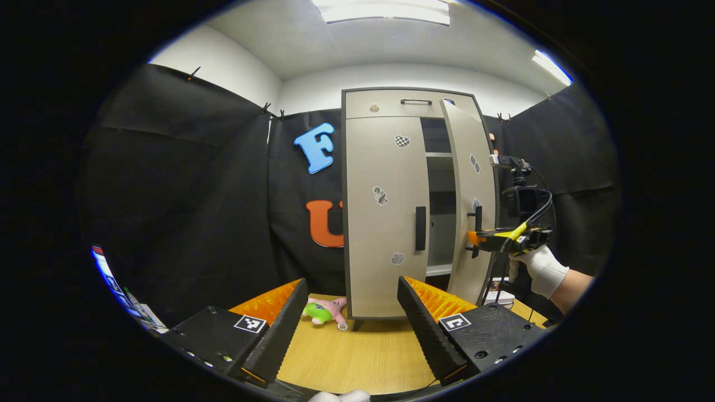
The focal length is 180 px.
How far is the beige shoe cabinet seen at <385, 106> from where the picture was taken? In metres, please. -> 0.519 m.
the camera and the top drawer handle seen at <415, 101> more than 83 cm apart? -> Nope.
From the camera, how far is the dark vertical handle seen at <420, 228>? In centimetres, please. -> 48.3 cm.
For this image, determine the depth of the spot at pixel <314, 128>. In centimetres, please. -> 100.8 cm.
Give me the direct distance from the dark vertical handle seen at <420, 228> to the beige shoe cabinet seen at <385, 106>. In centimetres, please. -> 46.4 cm.
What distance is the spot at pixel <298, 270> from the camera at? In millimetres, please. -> 1013 mm.
